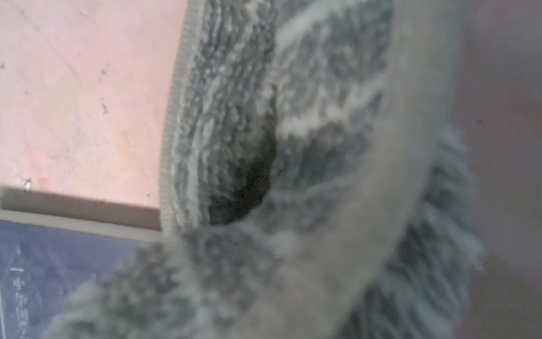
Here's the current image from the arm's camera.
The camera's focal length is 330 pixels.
Question: What is the distance between the camera and pixel (529,92)? Reply in plain English.
Answer: Somewhere near 3.2 inches.

Question: Where along the depth axis is pixel (79,221), counting from the camera? Reply in plain English.
Answer: 4.1 inches.

Question: Taking 9 inches as the threshold, is pixel (124,251) beyond it from the camera?
Answer: Nope

Question: Give me the range from the camera to pixel (509,244). Reply in plain English.
Answer: Somewhere near 3.4 inches.

Question: Between pixel (79,221) and pixel (165,175), how far is it? Reply in plain English.
Answer: It comes to 1.4 inches.

Question: what depth is pixel (165,175) at
Reply in plain English.
Answer: Approximately 3.7 inches.

